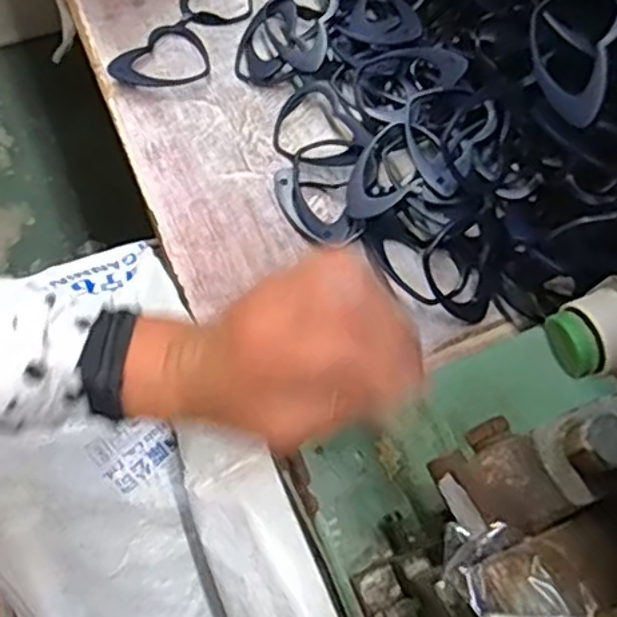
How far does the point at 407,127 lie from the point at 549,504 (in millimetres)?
275

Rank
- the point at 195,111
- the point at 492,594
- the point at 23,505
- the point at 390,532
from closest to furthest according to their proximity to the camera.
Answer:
the point at 492,594 < the point at 390,532 < the point at 23,505 < the point at 195,111

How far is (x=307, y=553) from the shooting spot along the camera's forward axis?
1.428 feet

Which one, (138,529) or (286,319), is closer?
(286,319)

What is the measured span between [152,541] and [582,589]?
0.315 m

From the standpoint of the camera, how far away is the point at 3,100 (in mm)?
1316

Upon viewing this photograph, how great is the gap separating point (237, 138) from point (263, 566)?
0.913 ft

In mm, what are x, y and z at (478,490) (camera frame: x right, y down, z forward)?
(60, 63, 286)

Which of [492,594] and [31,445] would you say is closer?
[492,594]

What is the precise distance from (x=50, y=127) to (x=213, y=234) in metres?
0.944

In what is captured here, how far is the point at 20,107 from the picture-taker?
4.307 ft

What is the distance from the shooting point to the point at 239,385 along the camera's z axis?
1.053ft

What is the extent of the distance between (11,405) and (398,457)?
0.204 meters

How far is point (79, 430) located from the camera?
1.664 feet

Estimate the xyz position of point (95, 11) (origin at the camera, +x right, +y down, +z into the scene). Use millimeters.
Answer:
(-165, -231, 543)

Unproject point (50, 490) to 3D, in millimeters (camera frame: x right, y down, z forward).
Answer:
(-167, 114, 486)

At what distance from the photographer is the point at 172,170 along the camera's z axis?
507 millimetres

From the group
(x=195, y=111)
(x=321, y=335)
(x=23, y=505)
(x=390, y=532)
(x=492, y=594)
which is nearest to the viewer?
(x=492, y=594)

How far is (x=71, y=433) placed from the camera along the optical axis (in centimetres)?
50.7

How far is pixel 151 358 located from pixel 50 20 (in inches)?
47.16

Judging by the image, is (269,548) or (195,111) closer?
(269,548)

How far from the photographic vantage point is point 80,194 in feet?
4.142

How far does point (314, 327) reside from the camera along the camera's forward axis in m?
0.305
